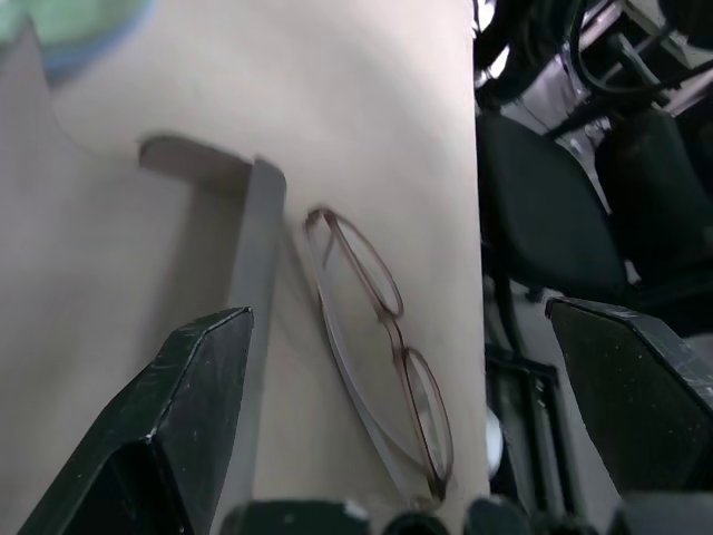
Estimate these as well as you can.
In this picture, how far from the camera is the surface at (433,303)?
23.9cm

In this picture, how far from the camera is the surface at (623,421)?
7.6cm

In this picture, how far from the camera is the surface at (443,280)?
25.5cm

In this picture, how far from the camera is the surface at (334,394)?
17.8cm

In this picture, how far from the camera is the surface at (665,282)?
87.2cm

